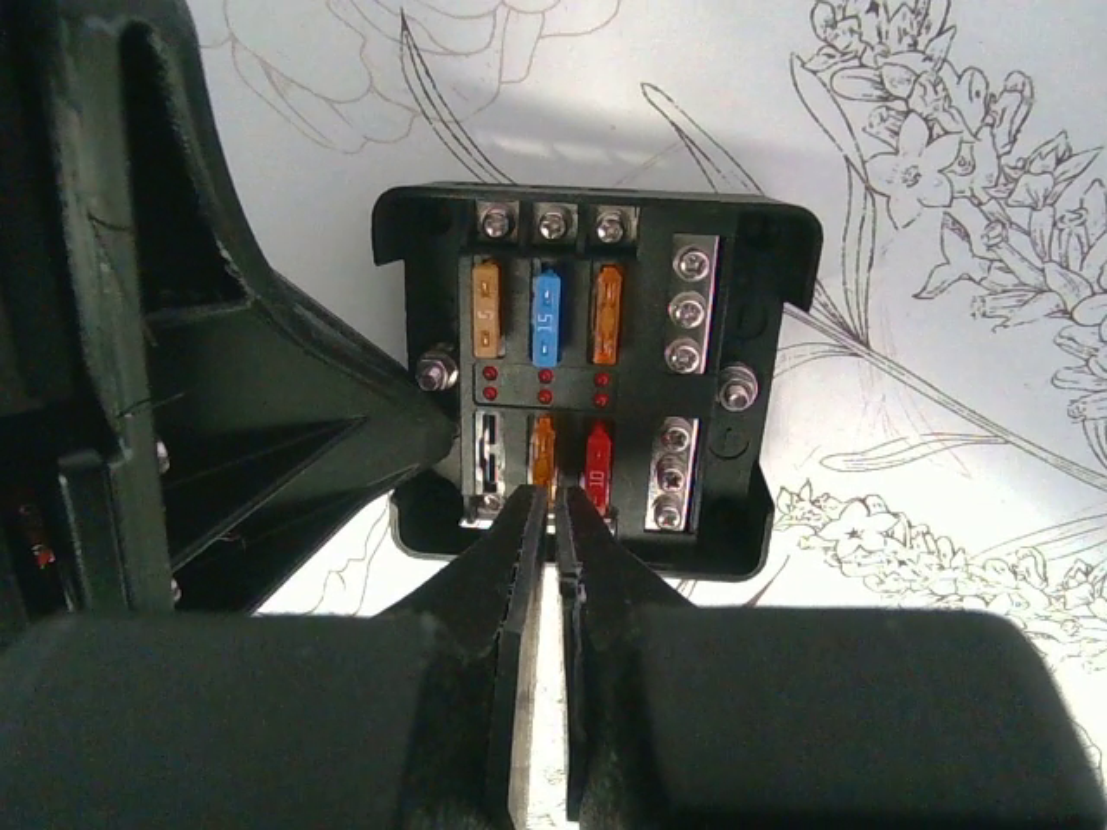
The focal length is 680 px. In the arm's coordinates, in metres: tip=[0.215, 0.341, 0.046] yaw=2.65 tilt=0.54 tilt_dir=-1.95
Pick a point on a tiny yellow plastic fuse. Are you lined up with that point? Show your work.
Tiny yellow plastic fuse: pixel (543, 440)
Where the gripper would land: (536, 486)
Error right in the picture ≈ 0.002 m
Error up in the picture ≈ 0.010 m
Picture right, in the arm's axes = (cos(yaw), sin(yaw)) = (cos(2.65), sin(2.65)) = (-0.882, 0.472)
Picture up, in the arm's axes = (-sin(yaw), cos(yaw)) = (-0.472, -0.882)
Move = error right · picture right + error up · picture up = 0.002 · (-0.882, 0.472) + 0.010 · (-0.472, -0.882) = (-0.006, -0.008) m
New position = tip + move = (0.215, 0.341) + (-0.006, -0.008) = (0.209, 0.333) m
Length of the move = √((-0.006)² + (-0.008)²) = 0.010 m
Lined up (within 0.02 m)? 0.010 < 0.02, so yes
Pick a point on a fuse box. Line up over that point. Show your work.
Fuse box: pixel (594, 329)
Where the gripper would land: (536, 486)
Error right in the picture ≈ 0.012 m
Error up in the picture ≈ 0.036 m
Picture right, in the arm's axes = (cos(yaw), sin(yaw)) = (cos(2.65), sin(2.65)) = (-0.882, 0.472)
Picture up, in the arm's axes = (-sin(yaw), cos(yaw)) = (-0.472, -0.882)
Move = error right · picture right + error up · picture up = 0.012 · (-0.882, 0.472) + 0.036 · (-0.472, -0.882) = (-0.028, -0.026) m
New position = tip + move = (0.215, 0.341) + (-0.028, -0.026) = (0.187, 0.315) m
Length of the move = √((-0.028)² + (-0.026)²) = 0.038 m
Lined up before the move (within 0.02 m)? 0.038 ≥ 0.02, so no
